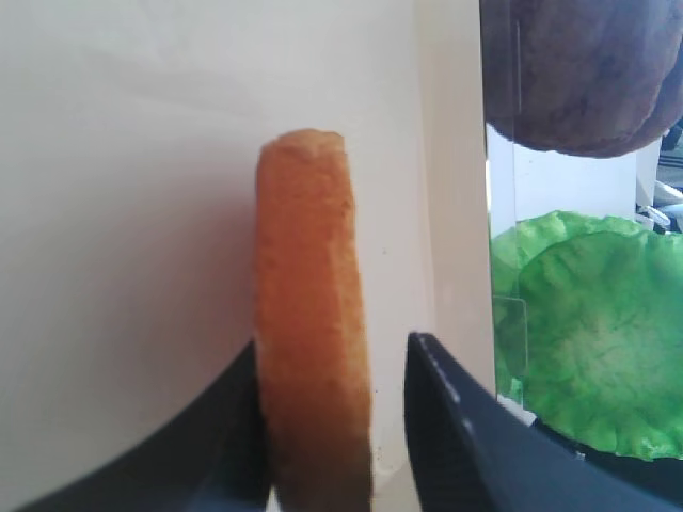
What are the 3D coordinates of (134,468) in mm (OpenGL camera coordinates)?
(-26, -30, -66)

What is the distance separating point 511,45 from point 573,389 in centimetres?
17.2

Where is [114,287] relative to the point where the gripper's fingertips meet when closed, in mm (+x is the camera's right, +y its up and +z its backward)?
(-54, 15, -1)

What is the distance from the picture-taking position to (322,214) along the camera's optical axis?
84mm

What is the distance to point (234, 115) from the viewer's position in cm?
14.5

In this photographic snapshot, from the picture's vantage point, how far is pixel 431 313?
23.7 centimetres

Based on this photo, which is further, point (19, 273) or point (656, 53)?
point (656, 53)

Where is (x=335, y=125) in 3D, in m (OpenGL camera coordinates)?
(-0.002, 0.036, -0.176)

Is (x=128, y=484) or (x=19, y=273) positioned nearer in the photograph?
(x=128, y=484)

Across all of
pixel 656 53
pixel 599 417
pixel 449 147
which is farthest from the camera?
pixel 599 417

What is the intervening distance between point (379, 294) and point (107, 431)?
109 mm

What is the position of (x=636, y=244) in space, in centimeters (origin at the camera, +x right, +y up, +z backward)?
(13.1, -0.6, -23.5)

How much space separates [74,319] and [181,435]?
0.181ft

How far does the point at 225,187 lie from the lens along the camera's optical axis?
14.4cm

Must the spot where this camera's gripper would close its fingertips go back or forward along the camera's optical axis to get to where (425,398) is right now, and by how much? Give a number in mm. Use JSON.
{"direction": "back", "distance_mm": 22}

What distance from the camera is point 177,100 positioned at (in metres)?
0.131

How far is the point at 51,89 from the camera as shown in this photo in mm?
109

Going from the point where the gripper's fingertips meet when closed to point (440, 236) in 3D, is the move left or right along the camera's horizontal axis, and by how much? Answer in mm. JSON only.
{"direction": "right", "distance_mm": 42}

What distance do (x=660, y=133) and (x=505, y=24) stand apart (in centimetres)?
7.8

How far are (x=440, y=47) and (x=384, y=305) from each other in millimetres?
105

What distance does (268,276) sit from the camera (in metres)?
0.083

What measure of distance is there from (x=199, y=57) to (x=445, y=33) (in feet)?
0.364

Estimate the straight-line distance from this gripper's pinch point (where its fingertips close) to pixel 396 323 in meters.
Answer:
0.097

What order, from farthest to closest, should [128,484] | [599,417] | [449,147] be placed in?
[599,417] > [449,147] > [128,484]

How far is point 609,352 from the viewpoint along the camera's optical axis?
0.255 meters

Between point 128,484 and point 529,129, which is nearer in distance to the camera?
point 128,484

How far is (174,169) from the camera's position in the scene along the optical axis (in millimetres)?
132
